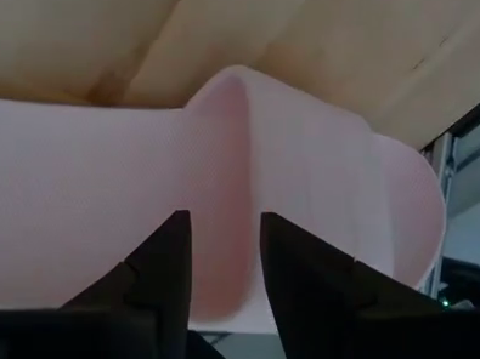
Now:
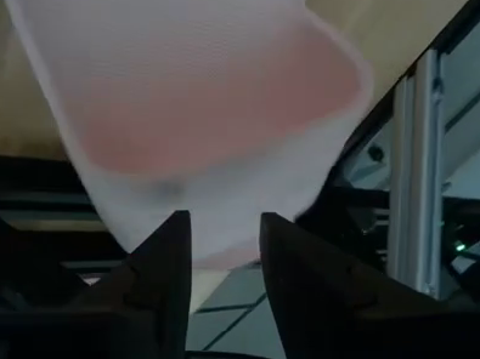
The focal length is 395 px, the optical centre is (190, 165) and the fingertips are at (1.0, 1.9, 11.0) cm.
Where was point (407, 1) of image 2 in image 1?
[434, 94]
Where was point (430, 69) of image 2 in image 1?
[446, 149]
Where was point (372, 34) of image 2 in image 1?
[398, 117]
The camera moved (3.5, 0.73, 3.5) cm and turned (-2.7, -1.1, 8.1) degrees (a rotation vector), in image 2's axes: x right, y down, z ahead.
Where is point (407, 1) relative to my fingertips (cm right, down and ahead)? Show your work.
Match in image 1: (434, 94)
Lens distortion: small
Without the rotation = (434, 94) rotated by (2.7, 1.1, -8.1) degrees = (433, 38)
Shift in y = 38 - 1 = 37 px
Pixels from centre = 38 - 165 = -127 px
Depth = (focal length * move down - pixels from centre * move ahead) / shift = (395 * 0.73 - (-127) * 3.5) / 37 = (288.35 - (-444.5)) / 37 = 732.85 / 37 = 19.8 cm
Right of the camera = (x - centre x) * depth / focal length = (407 - 190) * 19.8 / 395 = 10.9 cm
Down from the camera = (y - centre y) * depth / focal length = (1 - 165) * 19.8 / 395 = -8.2 cm
Offset = (right, down, depth) - fingertips = (10.9, -8.2, 19.8) - (1.0, 1.9, 11.0) = (9.9, -10.1, 8.8) cm
Between the fingers? no
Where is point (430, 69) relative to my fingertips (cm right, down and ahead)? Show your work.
Match in image 1: (446, 149)
Lens distortion: small
Without the rotation = (446, 149) rotated by (2.7, 1.1, -8.1) degrees = (452, 93)
Shift in y = 93 - 69 = 24 px
Pixels from centre = 93 - 165 = -72 px
Depth = (focal length * move down - pixels from centre * move ahead) / shift = (395 * 0.73 - (-72) * 3.5) / 24 = (288.35 - (-252)) / 24 = 540.35 / 24 = 22.5 cm
Right of the camera = (x - centre x) * depth / focal length = (430 - 190) * 22.5 / 395 = 13.7 cm
Down from the camera = (y - centre y) * depth / focal length = (69 - 165) * 22.5 / 395 = -5.5 cm
Offset = (right, down, depth) - fingertips = (13.7, -5.5, 22.5) - (1.0, 1.9, 11.0) = (12.7, -7.4, 11.5) cm
Between the fingers? no
